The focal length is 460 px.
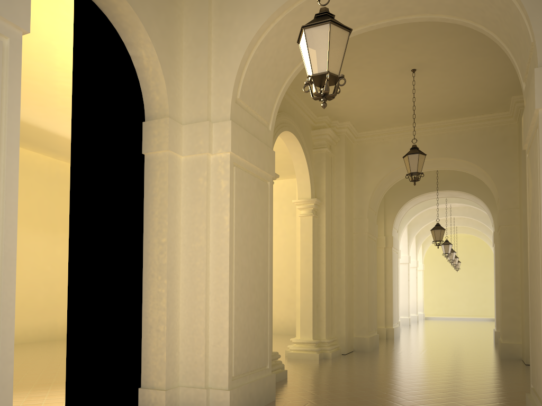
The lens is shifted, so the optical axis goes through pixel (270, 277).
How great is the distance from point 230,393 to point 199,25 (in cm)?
500

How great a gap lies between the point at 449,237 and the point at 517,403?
108ft

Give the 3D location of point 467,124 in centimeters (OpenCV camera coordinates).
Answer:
(543, -422, 1283)

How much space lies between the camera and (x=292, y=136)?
1136 centimetres

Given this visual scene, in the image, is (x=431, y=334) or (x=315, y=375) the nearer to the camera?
(x=315, y=375)

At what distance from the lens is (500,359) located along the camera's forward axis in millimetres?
12169

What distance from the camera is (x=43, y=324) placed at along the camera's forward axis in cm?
1657

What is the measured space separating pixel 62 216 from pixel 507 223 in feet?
49.3

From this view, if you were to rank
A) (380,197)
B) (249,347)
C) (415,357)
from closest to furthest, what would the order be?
(249,347)
(415,357)
(380,197)

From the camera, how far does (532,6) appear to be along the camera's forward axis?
4.80 metres

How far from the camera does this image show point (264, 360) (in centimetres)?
711

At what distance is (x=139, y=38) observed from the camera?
584cm

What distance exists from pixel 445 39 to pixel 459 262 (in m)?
24.0

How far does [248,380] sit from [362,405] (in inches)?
71.3

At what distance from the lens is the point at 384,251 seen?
18.1m

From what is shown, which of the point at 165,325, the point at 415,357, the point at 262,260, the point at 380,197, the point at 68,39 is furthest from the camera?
the point at 380,197

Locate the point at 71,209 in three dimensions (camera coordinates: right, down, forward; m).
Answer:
(-2.25, -0.76, 5.22)

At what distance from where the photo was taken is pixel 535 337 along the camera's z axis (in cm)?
526

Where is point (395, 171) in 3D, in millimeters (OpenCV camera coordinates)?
(3752, -3190, 13953)

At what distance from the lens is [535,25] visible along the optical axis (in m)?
4.79

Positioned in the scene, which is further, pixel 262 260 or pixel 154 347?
pixel 262 260

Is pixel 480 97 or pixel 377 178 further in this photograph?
pixel 377 178

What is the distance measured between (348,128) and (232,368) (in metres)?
9.29
